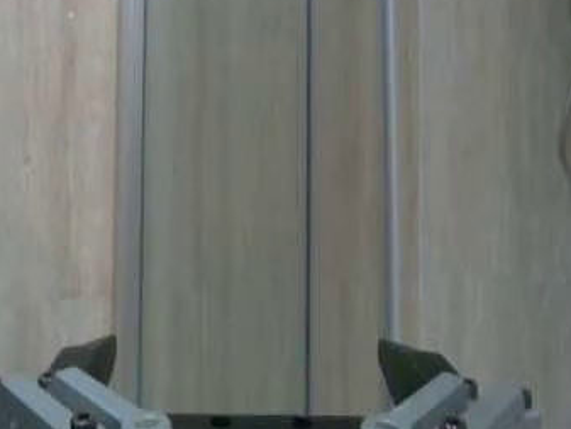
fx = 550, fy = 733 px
closer one (the spot at pixel (473, 160), the spot at pixel (72, 72)) ... spot at pixel (72, 72)
the spot at pixel (514, 204) range from camera (centimeters) ... 127.4
the spot at pixel (178, 302) distance from lens (centimeters) ... 77.3
nearer to lens (the spot at pixel (129, 27) / the spot at pixel (456, 292)) ... spot at pixel (129, 27)
